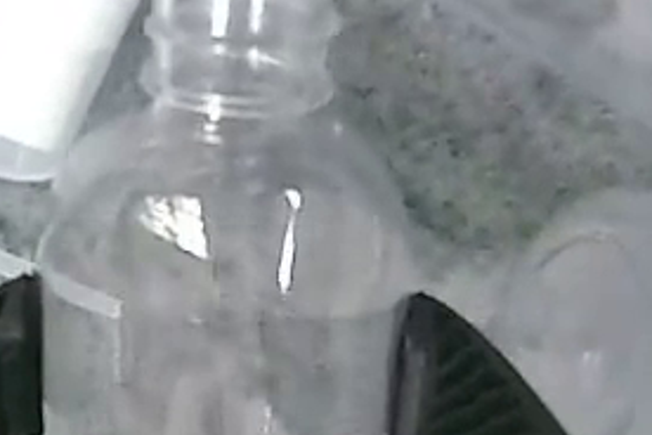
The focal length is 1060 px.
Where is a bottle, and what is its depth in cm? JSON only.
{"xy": [225, 256], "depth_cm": 11.7}
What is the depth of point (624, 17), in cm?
12.8
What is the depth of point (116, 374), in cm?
12.1
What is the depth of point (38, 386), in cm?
12.4
